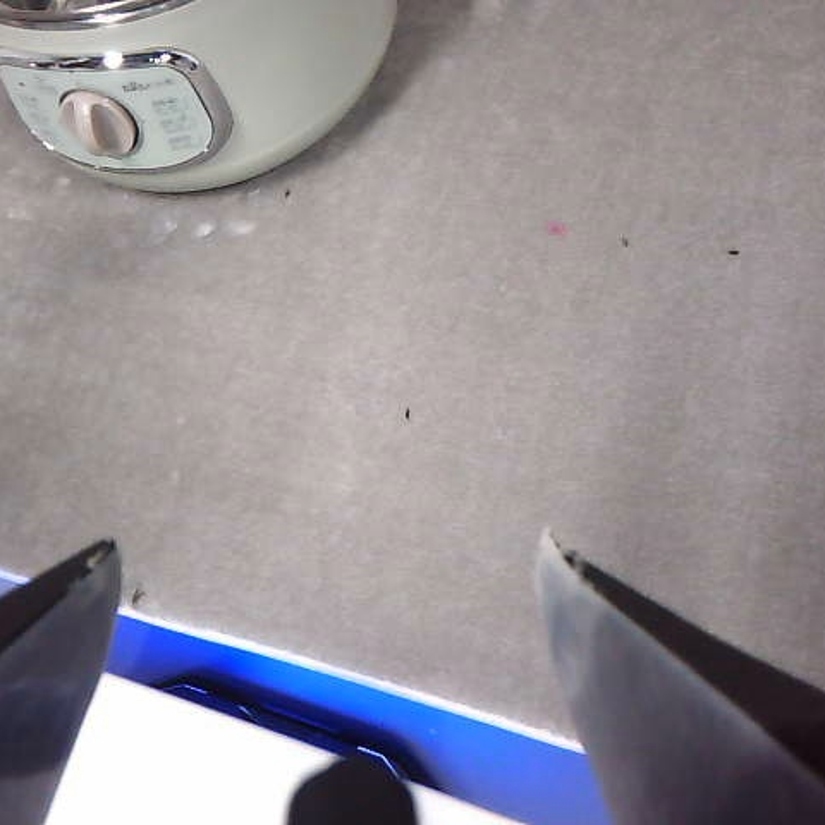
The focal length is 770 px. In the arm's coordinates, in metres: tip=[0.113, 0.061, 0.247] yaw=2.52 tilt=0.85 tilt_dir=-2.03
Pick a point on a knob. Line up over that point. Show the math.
Knob: pixel (97, 119)
Spot straight below the gripper: (436, 724)
Offset right in the image ≈ -0.149 m
Offset up in the image ≈ 0.273 m
Image right, in the arm's axes = (cos(yaw), sin(yaw)) = (cos(2.52), sin(2.52)) = (-0.813, 0.582)
Image up, in the arm's axes = (-sin(yaw), cos(yaw)) = (-0.582, -0.813)
Move = offset right × image right + offset up × image up = -0.149 × (-0.813, 0.582) + 0.273 × (-0.582, -0.813) = (-0.038, -0.309) m
Target = tip + move = (0.113, 0.061) + (-0.038, -0.309) = (0.075, -0.248) m
Distance to move = √((-0.038)² + (-0.309)²) = 0.311 m
Lined up before the move (within 0.02 m)? 0.311 ≥ 0.02, so no
